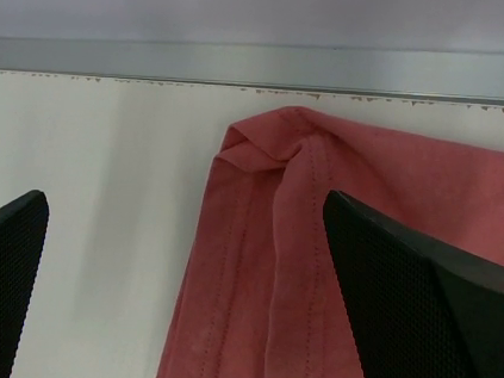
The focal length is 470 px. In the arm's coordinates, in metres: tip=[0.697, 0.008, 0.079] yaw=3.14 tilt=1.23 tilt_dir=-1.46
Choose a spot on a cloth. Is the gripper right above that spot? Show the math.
Cloth: at (261, 359)
Where the gripper would land: (221, 232)
Gap right in the image ≈ 0.014 m
Gap up in the image ≈ -0.049 m
Image right, in the arm's axes = (cos(yaw), sin(yaw)) = (cos(3.14), sin(3.14)) = (-1.000, 0.002)
Image up, in the arm's axes = (-sin(yaw), cos(yaw)) = (-0.002, -1.000)
Move = gap right * image right + gap up * image up = 0.014 * (-1.000, 0.002) + (-0.049) * (-0.002, -1.000) = (-0.014, 0.049) m
New position = tip + move = (0.697, 0.008) + (-0.014, 0.049) = (0.683, 0.057) m
Length of the move = sqrt((-0.014)^2 + 0.049^2) = 0.051 m
Lined up (within 0.02 m)? 0.051 >= 0.02, so no
